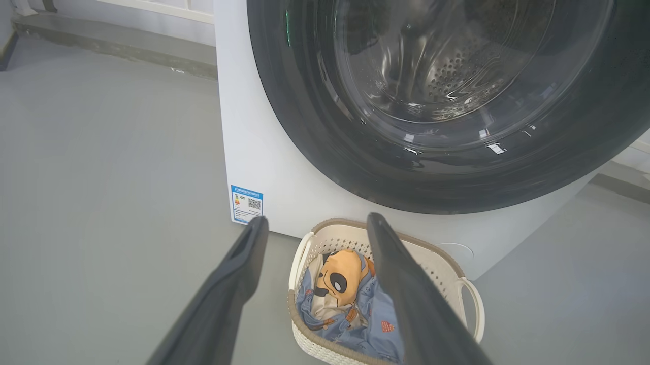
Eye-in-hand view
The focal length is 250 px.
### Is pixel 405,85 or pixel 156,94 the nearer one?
Pixel 405,85 is nearer.

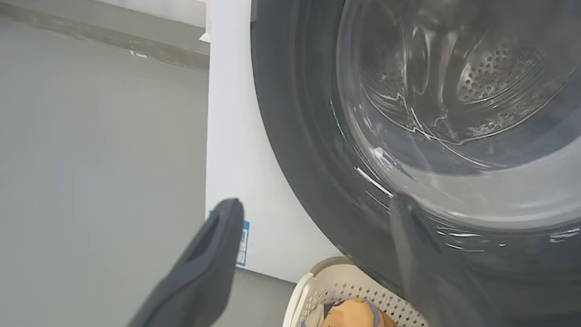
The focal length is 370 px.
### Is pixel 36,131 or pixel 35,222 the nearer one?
Pixel 35,222 is nearer.

